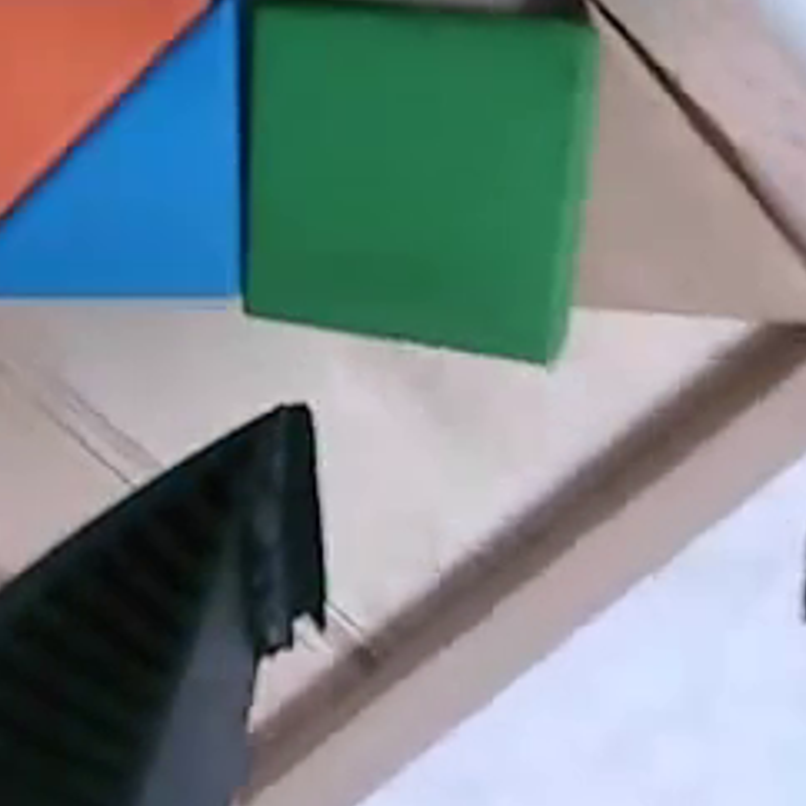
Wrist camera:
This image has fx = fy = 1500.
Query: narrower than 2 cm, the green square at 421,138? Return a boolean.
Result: false
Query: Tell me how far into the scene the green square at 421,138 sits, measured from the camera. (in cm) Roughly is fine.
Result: approx. 16 cm
